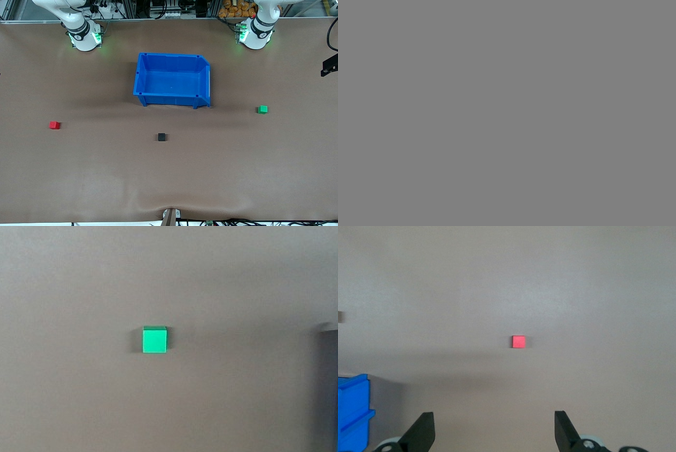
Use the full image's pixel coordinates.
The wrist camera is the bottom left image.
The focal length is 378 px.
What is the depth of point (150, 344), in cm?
57.3
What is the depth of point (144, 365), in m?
0.59
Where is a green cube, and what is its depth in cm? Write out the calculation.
Location: (154, 341)
Edges: (141, 339), (168, 339)
Apparent size = 168 - 141 = 27 px
Real size ≈ 4.1 cm
Depth = focal length * real size / apparent size = 378 * 4.1 / 27 = 57.4 cm
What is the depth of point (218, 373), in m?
0.59
